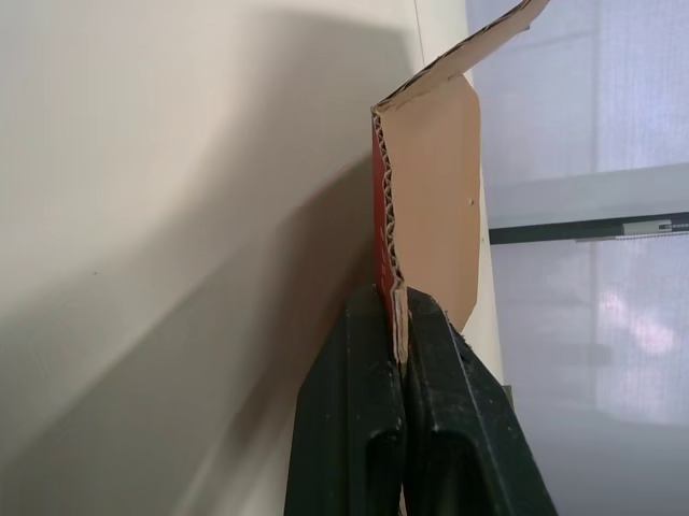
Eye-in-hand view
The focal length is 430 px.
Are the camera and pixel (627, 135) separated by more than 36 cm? Yes.
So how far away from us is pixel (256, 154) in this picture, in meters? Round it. About 0.12 m.
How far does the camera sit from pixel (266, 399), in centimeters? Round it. About 11 cm.
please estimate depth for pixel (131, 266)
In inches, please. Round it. About 3 in.
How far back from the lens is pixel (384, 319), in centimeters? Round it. About 7 cm.
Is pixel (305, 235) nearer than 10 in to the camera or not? Yes.
